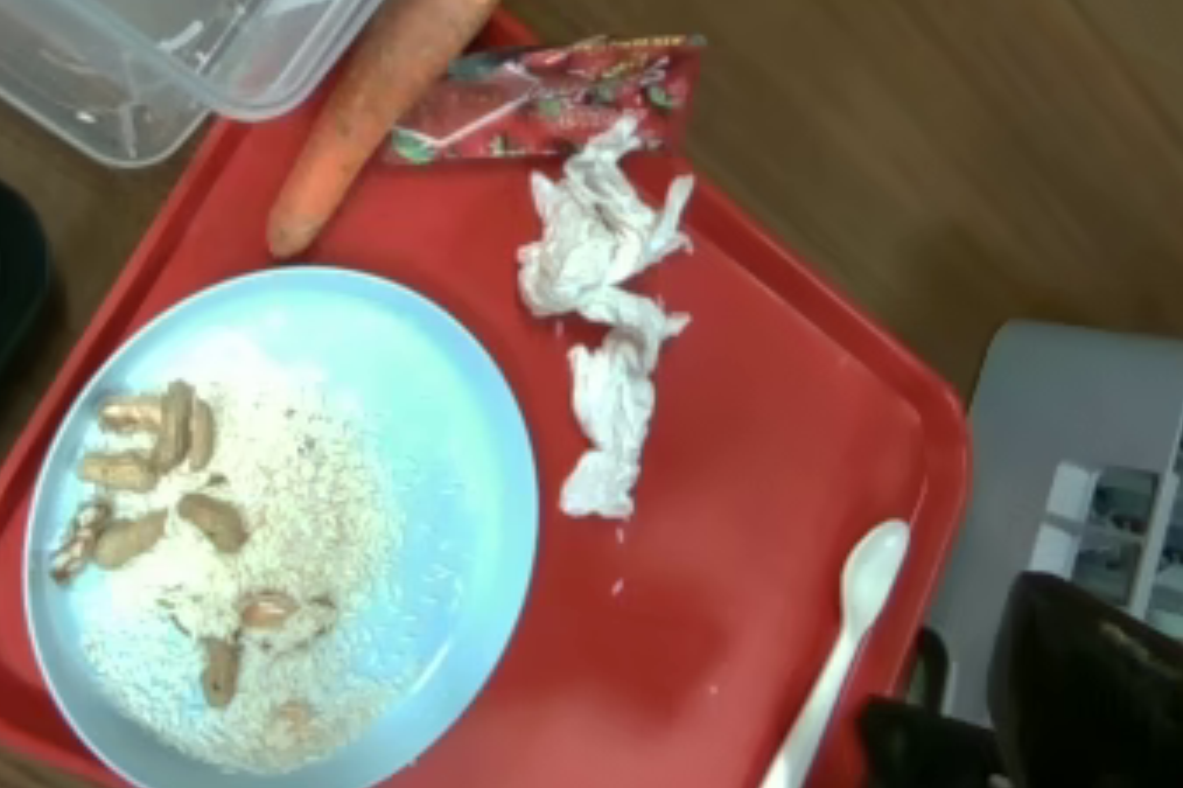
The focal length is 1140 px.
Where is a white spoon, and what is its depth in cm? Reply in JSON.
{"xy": [873, 565], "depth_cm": 53.3}
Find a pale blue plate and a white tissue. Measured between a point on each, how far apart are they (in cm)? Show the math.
Pale blue plate: pixel (344, 327), depth ~ 40.6 cm
White tissue: pixel (607, 232), depth ~ 44.8 cm
Difference in the image plane ~ 10.5 cm
Depth difference = 44.8 - 40.6 = 4.2 cm
Straight-line distance = sqrt(difference in the image plane**2 + depth difference**2) = sqrt(10.5**2 + 4.2**2) = 11.3 cm
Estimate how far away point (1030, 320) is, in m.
0.59
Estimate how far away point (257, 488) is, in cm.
38.8
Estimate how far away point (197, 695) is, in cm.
38.0
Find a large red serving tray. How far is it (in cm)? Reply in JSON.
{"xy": [607, 751], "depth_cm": 46.5}
